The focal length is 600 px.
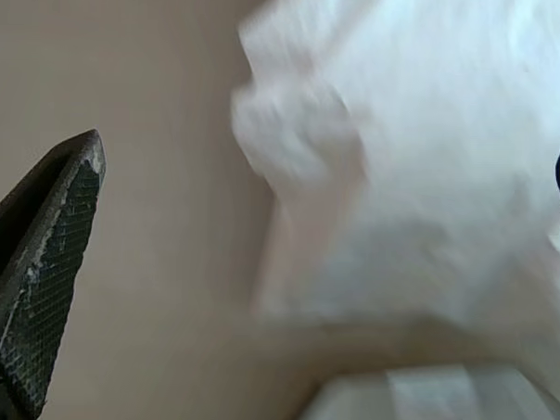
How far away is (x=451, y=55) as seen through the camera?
1.614 ft

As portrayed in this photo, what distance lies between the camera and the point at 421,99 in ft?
1.624

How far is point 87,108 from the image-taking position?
3.491ft

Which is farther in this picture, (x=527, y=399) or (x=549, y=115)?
(x=527, y=399)

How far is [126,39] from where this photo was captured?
45.36 inches

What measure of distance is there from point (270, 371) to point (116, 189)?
38.8 cm

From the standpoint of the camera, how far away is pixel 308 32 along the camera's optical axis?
53.5 centimetres

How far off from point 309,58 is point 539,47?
192 millimetres

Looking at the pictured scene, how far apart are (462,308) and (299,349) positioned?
0.376 meters

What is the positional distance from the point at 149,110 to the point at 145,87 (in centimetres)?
5.2

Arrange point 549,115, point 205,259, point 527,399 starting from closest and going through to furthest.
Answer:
point 549,115
point 527,399
point 205,259

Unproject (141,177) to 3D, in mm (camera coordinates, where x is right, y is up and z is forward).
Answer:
(-232, 56, 1022)

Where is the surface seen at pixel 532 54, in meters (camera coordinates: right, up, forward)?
(0.208, 0.128, 0.482)

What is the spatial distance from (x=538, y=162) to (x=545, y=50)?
9.2 centimetres

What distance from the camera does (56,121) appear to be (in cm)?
103.6

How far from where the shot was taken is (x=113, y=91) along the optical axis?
1.092 meters

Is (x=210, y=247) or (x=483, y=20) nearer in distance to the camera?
(x=483, y=20)

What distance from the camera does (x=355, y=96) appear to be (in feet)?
1.666

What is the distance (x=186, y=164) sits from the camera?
1053mm

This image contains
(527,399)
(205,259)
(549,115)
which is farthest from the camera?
(205,259)

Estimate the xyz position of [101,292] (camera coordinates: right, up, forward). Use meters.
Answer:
(-0.266, -0.124, 0.918)

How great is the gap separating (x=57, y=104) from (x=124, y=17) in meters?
0.248

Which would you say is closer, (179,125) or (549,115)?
(549,115)
